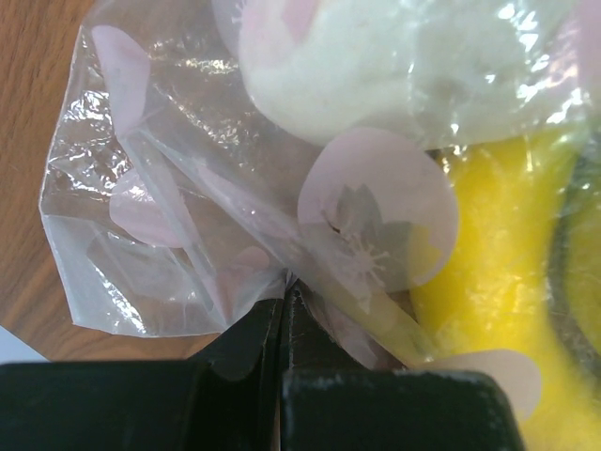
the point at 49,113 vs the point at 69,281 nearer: The point at 49,113.
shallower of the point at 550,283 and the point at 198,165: The point at 550,283.
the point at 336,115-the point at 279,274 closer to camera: The point at 336,115.
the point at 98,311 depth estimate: 17.3 cm.
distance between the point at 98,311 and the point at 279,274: 10.2 cm.
